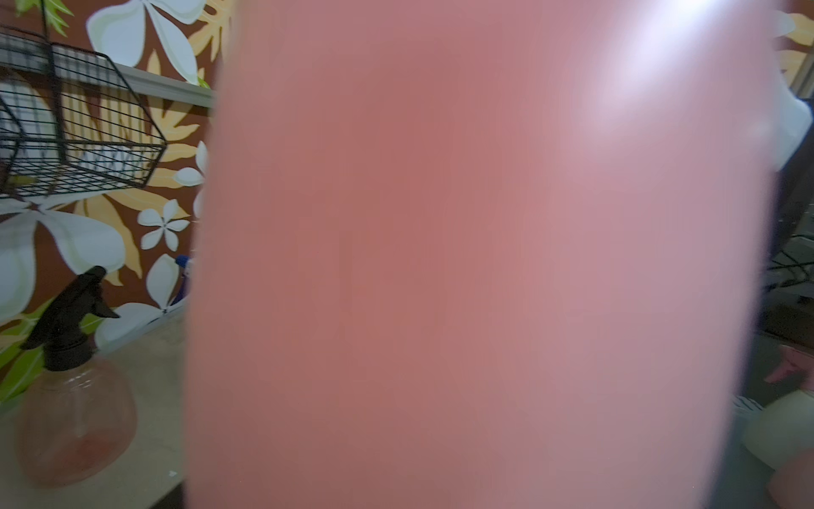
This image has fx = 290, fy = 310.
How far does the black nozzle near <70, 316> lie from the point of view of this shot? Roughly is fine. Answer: 27 centimeters
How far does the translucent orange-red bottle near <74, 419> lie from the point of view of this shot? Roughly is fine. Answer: 28 centimeters
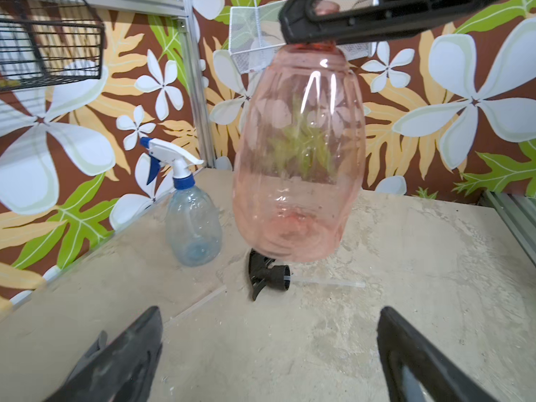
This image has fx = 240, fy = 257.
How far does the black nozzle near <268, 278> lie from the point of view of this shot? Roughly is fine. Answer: 35 centimeters
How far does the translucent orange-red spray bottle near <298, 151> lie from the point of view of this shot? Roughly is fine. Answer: 13 centimeters
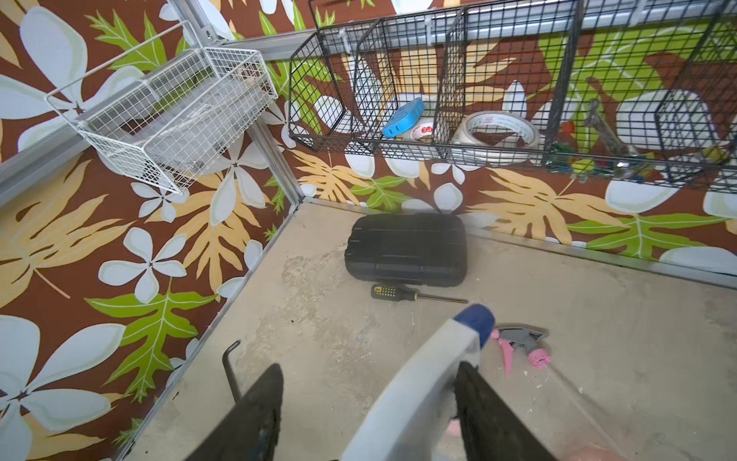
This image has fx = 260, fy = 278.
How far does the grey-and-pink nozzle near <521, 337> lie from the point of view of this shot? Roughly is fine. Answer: 43 centimeters
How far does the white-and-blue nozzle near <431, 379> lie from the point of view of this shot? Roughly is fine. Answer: 8 centimeters
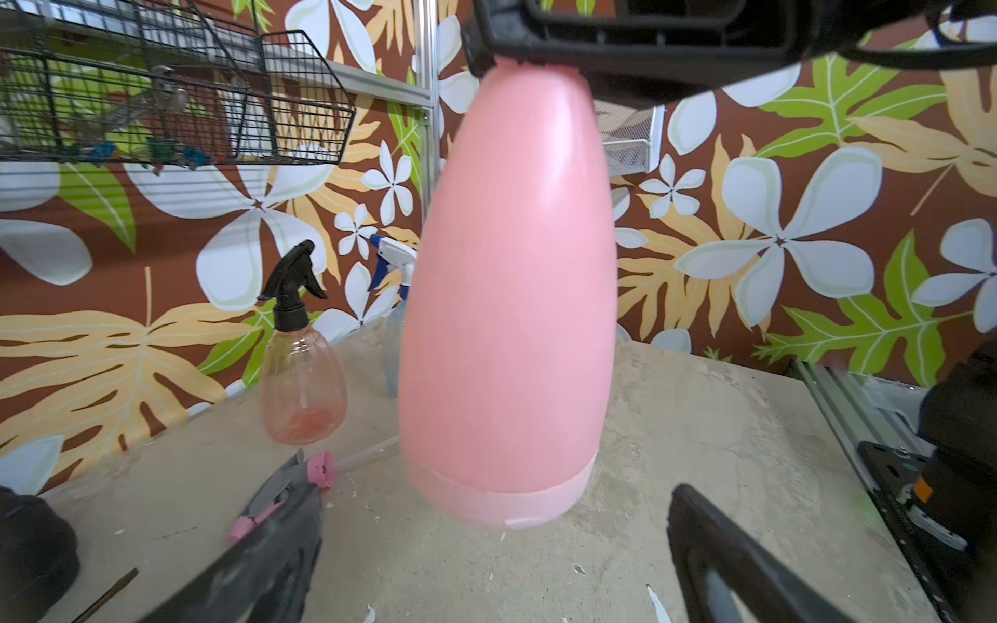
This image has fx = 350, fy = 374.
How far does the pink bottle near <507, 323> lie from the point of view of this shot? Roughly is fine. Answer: 11 centimeters
